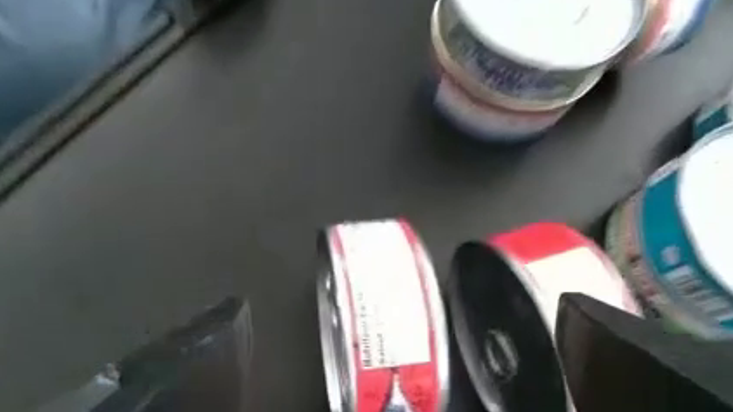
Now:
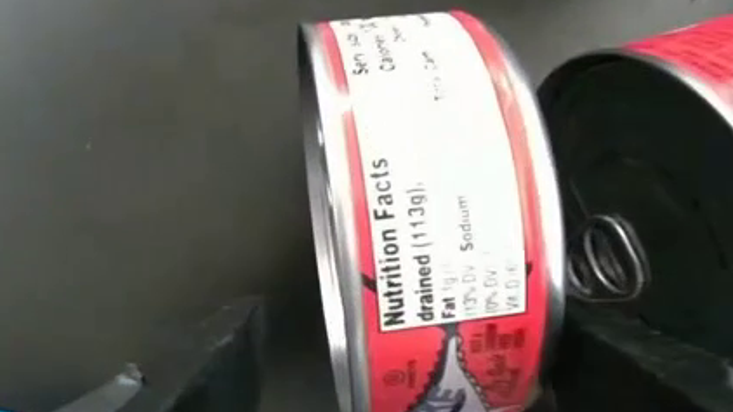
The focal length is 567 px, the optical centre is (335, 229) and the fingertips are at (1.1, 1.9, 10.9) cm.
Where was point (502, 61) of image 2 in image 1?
[416, 244]
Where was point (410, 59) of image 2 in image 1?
[374, 243]
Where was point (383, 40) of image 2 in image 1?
[361, 234]
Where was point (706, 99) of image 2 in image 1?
[511, 267]
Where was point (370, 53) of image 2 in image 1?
[356, 240]
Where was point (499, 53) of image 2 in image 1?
[415, 239]
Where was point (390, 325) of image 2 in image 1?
[366, 366]
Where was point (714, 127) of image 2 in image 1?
[516, 279]
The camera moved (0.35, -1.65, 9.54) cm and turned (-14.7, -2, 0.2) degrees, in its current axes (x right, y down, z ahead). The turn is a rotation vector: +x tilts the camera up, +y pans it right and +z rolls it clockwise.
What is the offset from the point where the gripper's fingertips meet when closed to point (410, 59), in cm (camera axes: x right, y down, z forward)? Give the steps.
In image 1: (374, 243)
Lens distortion: small
With the camera's turn undone = (374, 243) rotated by (14.7, 2, -0.2) degrees = (395, 95)
Parallax in y = 95 - 59 = 36 px
Pixels from centre = 95 - 229 = -134 px
Depth = (focal length * move down - pixels from centre * move ahead) / parallax = (567 * (-1.65) - (-134) * 9.54) / 36 = (-935.55 - (-1278.36)) / 36 = 342.81 / 36 = 9.5 cm
Right of the camera = (x - centre x) * depth / focal length = (410 - 335) * 9.5 / 567 = 1.3 cm
Down from the camera = (y - centre y) * depth / focal length = (59 - 229) * 9.5 / 567 = -2.8 cm
From the fingertips = (right, down, depth) - fingertips = (1.3, -2.8, 9.5) - (1.1, 1.9, 10.9) = (0.2, -4.7, -1.4) cm
Between the fingers? no
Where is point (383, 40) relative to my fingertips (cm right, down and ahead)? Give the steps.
In image 1: (361, 234)
Lens distortion: small
With the camera's turn undone = (361, 234) rotated by (14.7, 2, -0.2) degrees = (382, 85)
Parallax in y = 85 - 40 = 45 px
Pixels from centre = 85 - 229 = -144 px
Depth = (focal length * move down - pixels from centre * move ahead) / parallax = (567 * (-1.65) - (-144) * 9.54) / 45 = (-935.55 - (-1373.76)) / 45 = 438.21 / 45 = 9.7 cm
Right of the camera = (x - centre x) * depth / focal length = (383 - 335) * 9.7 / 567 = 0.8 cm
Down from the camera = (y - centre y) * depth / focal length = (40 - 229) * 9.7 / 567 = -3.2 cm
From the fingertips = (right, down, depth) - fingertips = (0.8, -3.2, 9.7) - (1.1, 1.9, 10.9) = (-0.3, -5.1, -1.2) cm
Between the fingers? no
